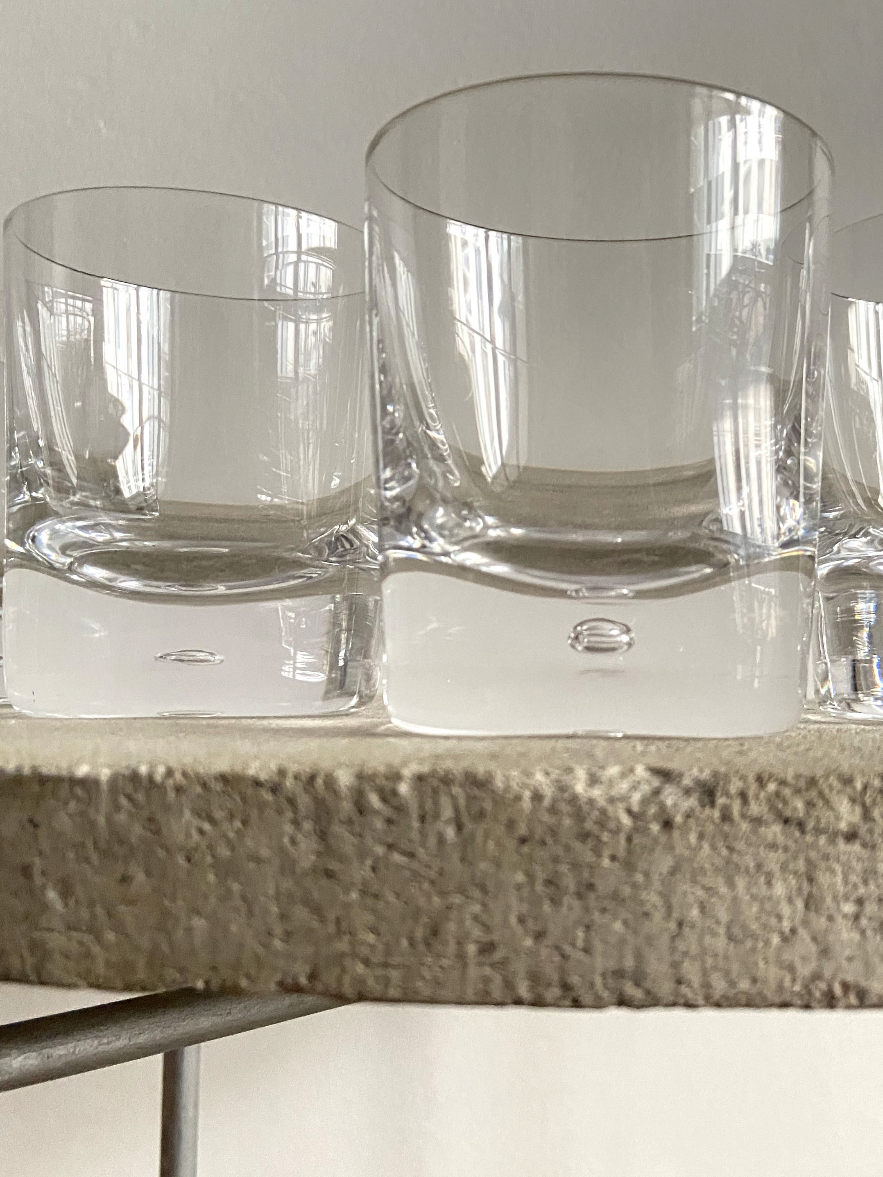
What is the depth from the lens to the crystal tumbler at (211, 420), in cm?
26.8
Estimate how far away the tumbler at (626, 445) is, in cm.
22.3
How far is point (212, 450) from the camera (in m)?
0.23
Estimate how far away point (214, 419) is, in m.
0.23
